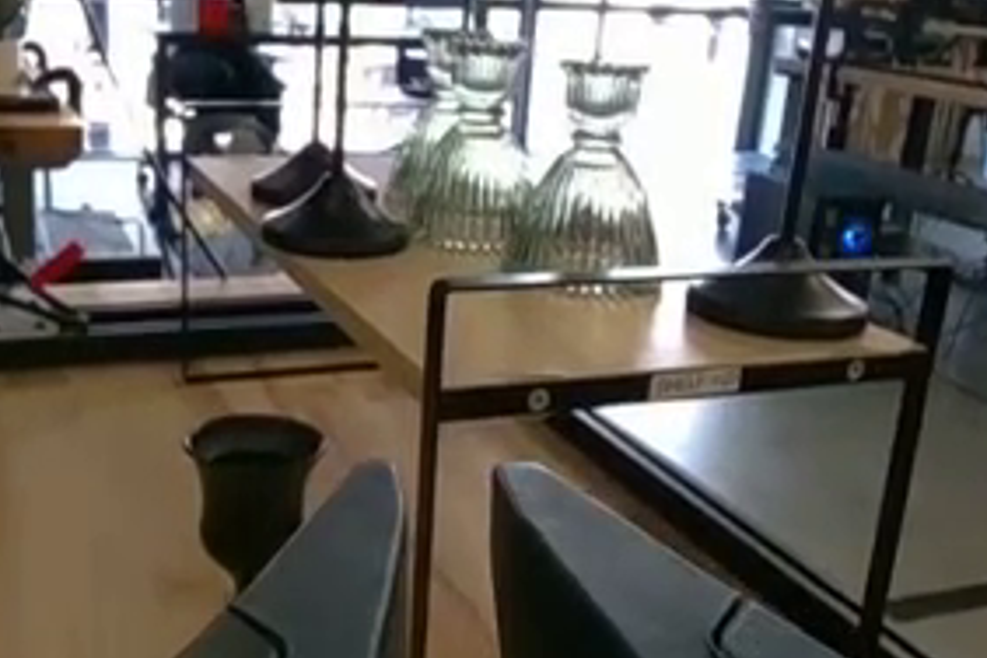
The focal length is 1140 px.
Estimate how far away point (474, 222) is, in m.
0.518
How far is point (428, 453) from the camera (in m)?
0.362
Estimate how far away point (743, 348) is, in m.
0.408
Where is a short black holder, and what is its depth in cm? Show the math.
Pixel: (253, 453)
Edge pixels: (199, 508), (303, 492)
Apparent size = sqrt((303 - 199)**2 + (508 - 492)**2) = 105 px
Physical size ~ 2.3 cm
Depth = focal length * physical size / apparent size = 1140 * 2.3 / 105 = 25.0 cm
